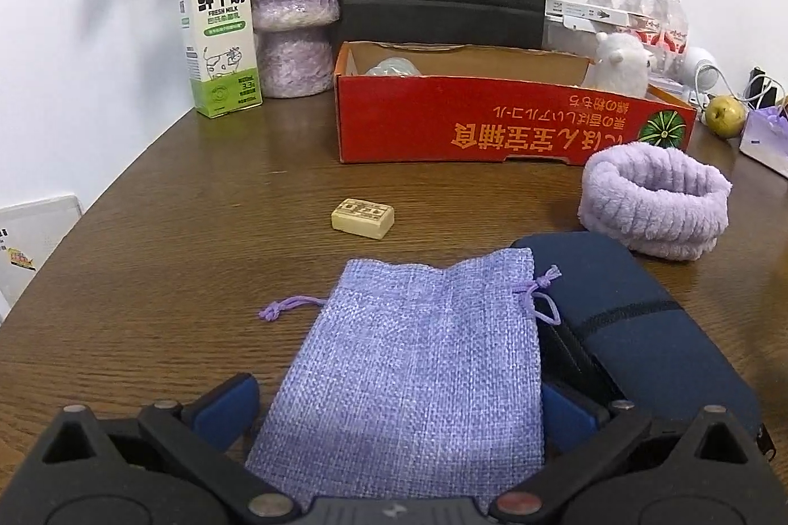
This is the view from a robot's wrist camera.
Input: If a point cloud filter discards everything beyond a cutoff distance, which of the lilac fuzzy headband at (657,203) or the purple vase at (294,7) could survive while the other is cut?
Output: The lilac fuzzy headband.
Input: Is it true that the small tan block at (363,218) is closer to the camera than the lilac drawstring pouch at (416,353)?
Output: No.
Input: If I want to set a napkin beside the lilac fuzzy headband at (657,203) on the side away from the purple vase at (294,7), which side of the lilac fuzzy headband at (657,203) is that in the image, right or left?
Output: Right.
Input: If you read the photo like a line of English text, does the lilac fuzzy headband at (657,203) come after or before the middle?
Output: After.
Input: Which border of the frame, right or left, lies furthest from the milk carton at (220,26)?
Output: Right.
